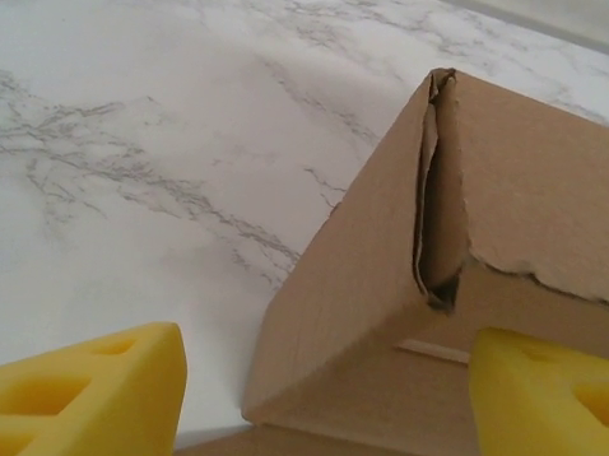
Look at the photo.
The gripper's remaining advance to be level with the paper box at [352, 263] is three centimetres.
